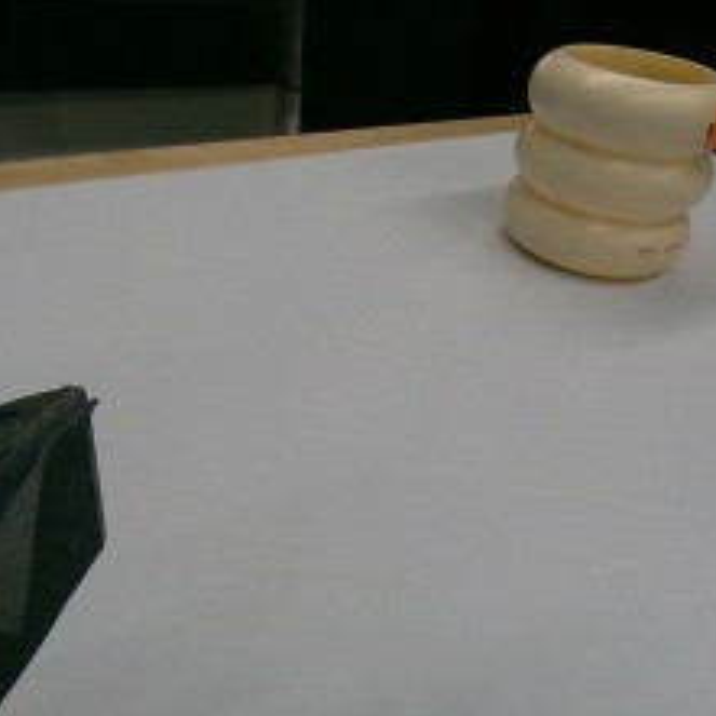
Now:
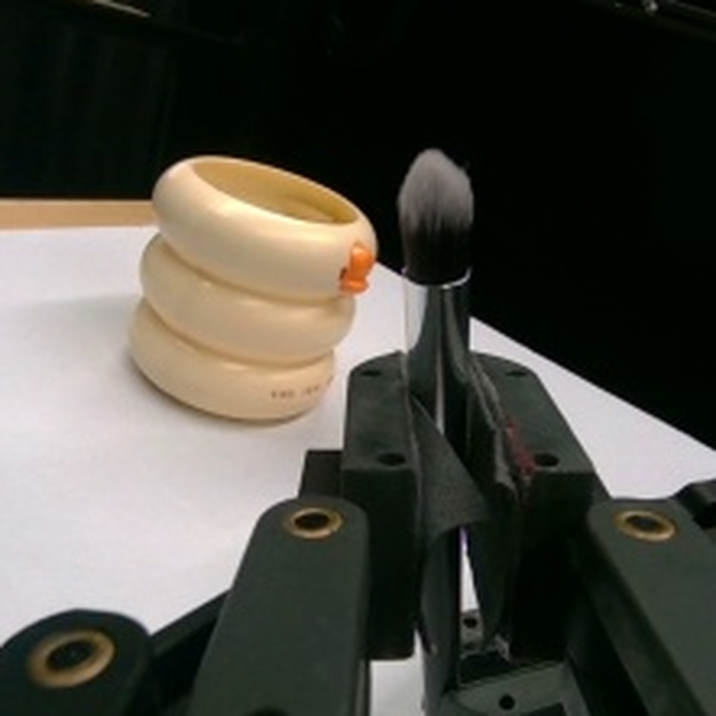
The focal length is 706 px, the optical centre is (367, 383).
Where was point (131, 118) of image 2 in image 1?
[426, 60]
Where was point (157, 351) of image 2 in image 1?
[532, 222]
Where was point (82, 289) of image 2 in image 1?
[451, 187]
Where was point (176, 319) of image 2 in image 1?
[553, 189]
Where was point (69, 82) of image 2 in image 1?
[371, 35]
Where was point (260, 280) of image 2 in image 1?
[632, 143]
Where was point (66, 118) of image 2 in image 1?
[369, 69]
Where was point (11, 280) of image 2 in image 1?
[396, 184]
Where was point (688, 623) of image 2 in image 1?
on the gripper
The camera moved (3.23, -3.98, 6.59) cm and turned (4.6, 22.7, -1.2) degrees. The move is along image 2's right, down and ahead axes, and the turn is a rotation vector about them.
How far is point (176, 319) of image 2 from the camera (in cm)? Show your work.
Same point in image 1: (553, 189)
Lens distortion: small
With the camera's turn undone = (553, 189) rotated by (-4.6, -22.7, 1.2) degrees = (271, 254)
Shift in x = 271 - 176 = 95 px
Pixels from centre = 271 - 367 = -96 px
Depth = (focal length * move right - pixels from centre * move ahead) / shift = (706 * 3.23 - (-96) * 6.59) / 95 = (2280.38 - (-632.64)) / 95 = 2913.02 / 95 = 30.7 cm
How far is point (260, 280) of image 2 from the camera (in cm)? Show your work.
Same point in image 1: (632, 143)
Lens distortion: small
With the camera's turn undone = (632, 143) rotated by (-4.6, -22.7, 1.2) degrees = (342, 221)
Shift in x = 342 - 260 = 82 px
Pixels from centre = 342 - 367 = -25 px
Depth = (focal length * move right - pixels from centre * move ahead) / shift = (706 * 3.23 - (-25) * 6.59) / 82 = (2280.38 - (-164.75)) / 82 = 2445.13 / 82 = 29.8 cm
